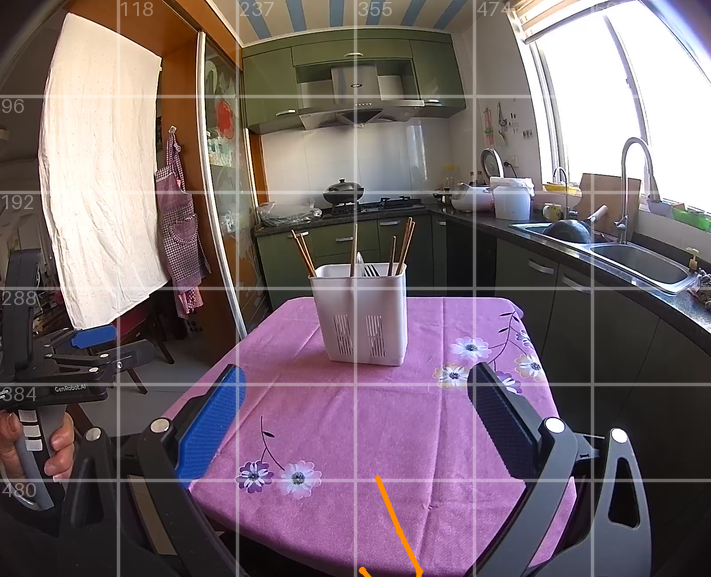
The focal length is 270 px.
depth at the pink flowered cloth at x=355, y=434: 31.3 centimetres.
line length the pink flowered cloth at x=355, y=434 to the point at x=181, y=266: 134.3 centimetres.
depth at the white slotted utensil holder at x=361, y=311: 40.7 centimetres.
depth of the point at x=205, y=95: 109.7 centimetres.
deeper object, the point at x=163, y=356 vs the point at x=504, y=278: The point at x=163, y=356.
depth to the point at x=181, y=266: 124.6 centimetres.
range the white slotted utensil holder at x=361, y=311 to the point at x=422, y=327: 18.7 centimetres.
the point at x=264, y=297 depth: 201.0 centimetres.
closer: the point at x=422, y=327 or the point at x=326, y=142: The point at x=422, y=327.
